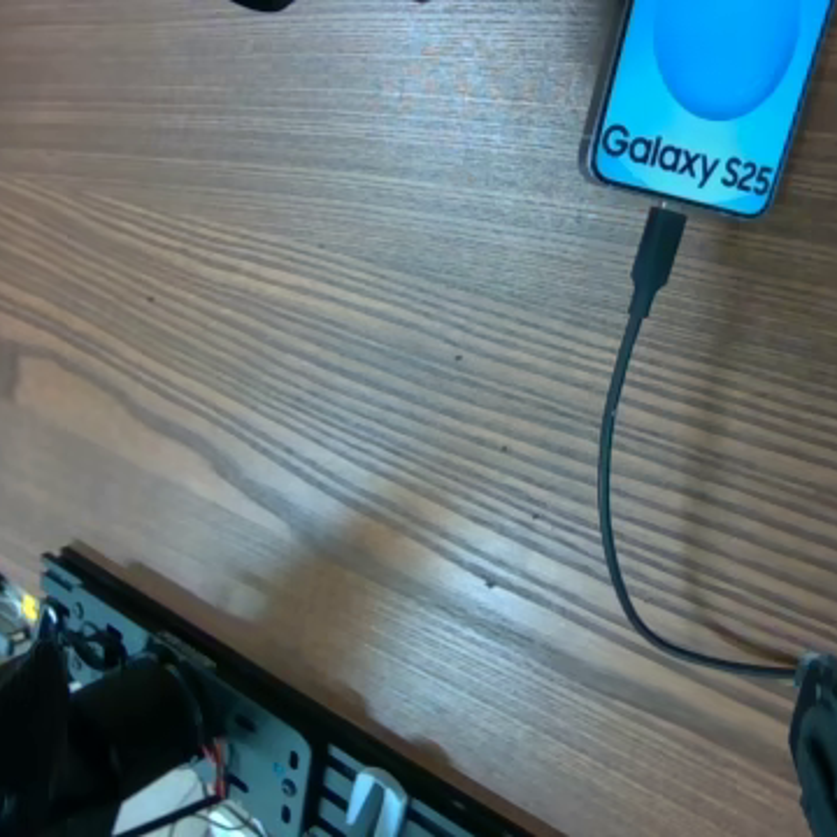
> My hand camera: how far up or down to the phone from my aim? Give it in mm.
up: 65
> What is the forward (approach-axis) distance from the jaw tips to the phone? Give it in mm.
193
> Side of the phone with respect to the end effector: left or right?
right
